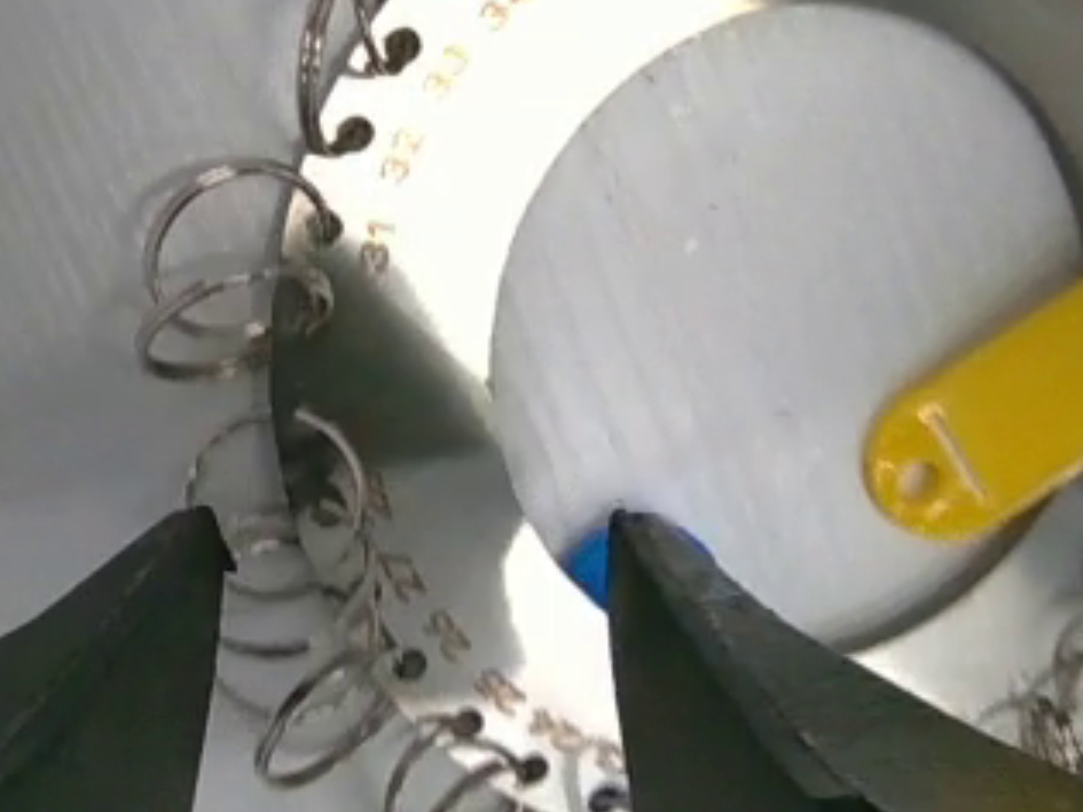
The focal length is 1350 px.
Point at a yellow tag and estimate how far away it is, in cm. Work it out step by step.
Position in the image: (985, 438)
Edge pixels: (998, 336), (1082, 470)
Apparent size = √((1082 − 998)² + (470 − 336)²) = 158 px
Physical size ≈ 2.1 cm
Depth = focal length × physical size / apparent size = 1350 × 2.1 / 158 = 17.9 cm
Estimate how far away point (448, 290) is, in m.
0.16
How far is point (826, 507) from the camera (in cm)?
18.2
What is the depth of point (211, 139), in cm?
15.6
